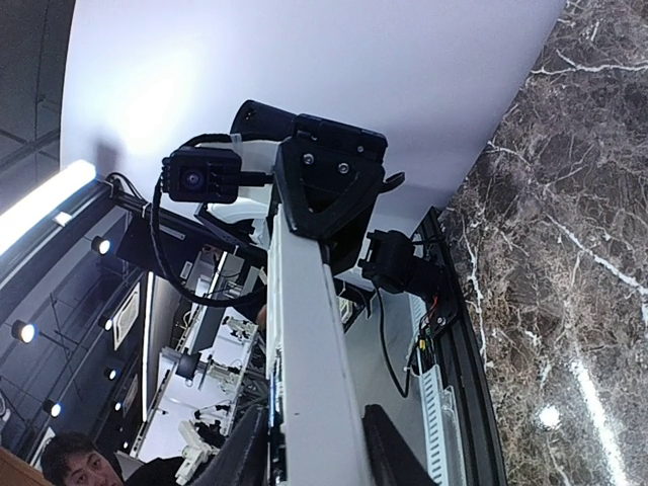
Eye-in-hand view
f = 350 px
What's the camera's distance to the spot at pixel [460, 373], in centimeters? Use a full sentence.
The spot at pixel [460, 373] has a depth from the camera of 42.3cm.
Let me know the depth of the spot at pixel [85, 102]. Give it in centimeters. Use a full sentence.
Seen from the camera, the spot at pixel [85, 102] lies at a depth of 65.7cm.
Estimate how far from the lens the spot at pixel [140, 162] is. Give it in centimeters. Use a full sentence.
Looking through the camera, the spot at pixel [140, 162] is about 73.6cm away.
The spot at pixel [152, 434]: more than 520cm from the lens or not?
No.
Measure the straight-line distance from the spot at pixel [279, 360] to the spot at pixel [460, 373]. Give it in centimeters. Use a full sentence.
The distance from the spot at pixel [279, 360] to the spot at pixel [460, 373] is 40.8cm.
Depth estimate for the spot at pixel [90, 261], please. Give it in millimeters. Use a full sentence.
The z-distance from the camera to the spot at pixel [90, 261] is 3984mm.
